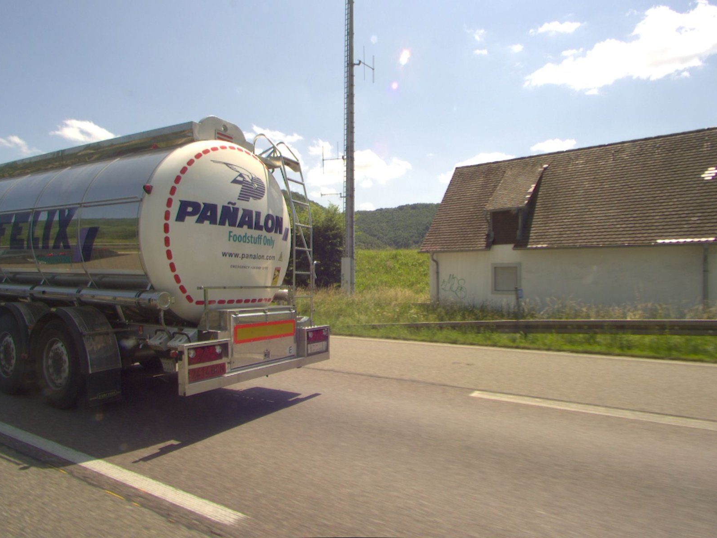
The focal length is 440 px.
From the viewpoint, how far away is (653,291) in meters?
14.9

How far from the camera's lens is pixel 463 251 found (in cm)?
1822

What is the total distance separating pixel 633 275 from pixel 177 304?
616 inches

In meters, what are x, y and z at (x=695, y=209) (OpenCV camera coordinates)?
(11.02, -1.88, 14.69)

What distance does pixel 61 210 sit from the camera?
5.37 meters

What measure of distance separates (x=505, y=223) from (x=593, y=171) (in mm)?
4126

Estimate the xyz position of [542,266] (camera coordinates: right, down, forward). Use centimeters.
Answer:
(701, -8, 1692)

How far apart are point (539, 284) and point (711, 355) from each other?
8370 mm

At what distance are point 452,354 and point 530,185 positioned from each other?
38.4 feet

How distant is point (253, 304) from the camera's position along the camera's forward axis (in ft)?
16.6

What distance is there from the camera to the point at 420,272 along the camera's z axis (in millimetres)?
31832

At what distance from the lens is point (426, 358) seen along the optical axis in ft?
28.9

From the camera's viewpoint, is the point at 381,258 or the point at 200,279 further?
the point at 381,258

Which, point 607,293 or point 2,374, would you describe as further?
point 607,293

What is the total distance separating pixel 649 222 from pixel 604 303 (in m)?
2.96

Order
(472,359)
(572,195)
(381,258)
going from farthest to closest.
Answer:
(381,258) > (572,195) > (472,359)

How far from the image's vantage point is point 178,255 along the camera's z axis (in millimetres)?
4593

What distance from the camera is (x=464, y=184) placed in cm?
2140

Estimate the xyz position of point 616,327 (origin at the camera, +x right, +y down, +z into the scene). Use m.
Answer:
(5.64, 1.24, 9.70)

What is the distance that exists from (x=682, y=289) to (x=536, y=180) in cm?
673

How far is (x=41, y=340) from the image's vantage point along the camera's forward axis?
527 centimetres

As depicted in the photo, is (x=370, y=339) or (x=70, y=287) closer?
(x=70, y=287)

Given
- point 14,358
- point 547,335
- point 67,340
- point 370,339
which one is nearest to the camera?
point 67,340
